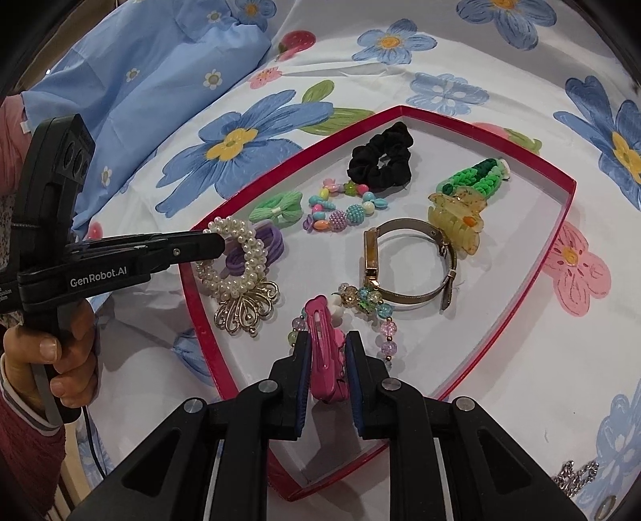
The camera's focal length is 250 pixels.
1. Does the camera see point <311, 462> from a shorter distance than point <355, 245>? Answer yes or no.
yes
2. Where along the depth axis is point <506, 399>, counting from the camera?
91 millimetres, roughly.
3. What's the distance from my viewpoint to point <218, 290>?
Approximately 168 millimetres.
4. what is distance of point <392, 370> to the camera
118 millimetres, roughly.
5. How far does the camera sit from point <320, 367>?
It's about 116 millimetres away.
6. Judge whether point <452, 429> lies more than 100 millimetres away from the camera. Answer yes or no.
no
